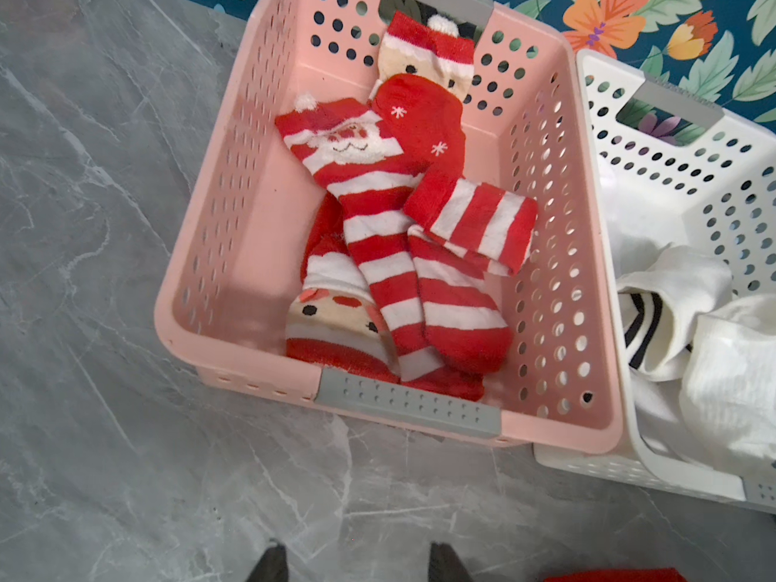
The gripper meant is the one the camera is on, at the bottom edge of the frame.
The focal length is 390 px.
From the jaws, how far left or right is the pink basket at (198,262)? Report lengths in mm.
=> left: 74mm
What's the camera's distance to the pink basket at (198,262)? Report lengths in mm.
=> 174mm
Vertical misalignment, gripper frame, to the pink basket at (198,262): how much and which way? Report lengths in mm.
=> up: 39mm
